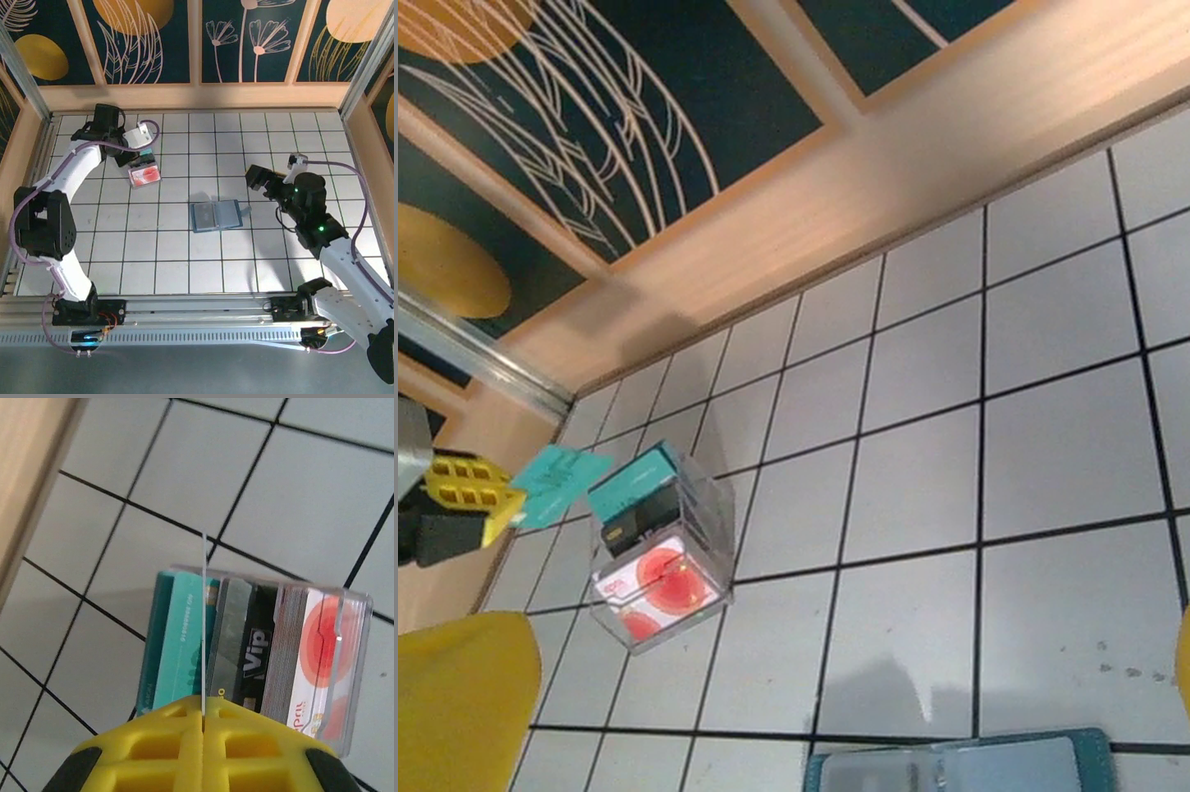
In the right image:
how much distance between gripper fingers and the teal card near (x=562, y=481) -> about 0.386 meters
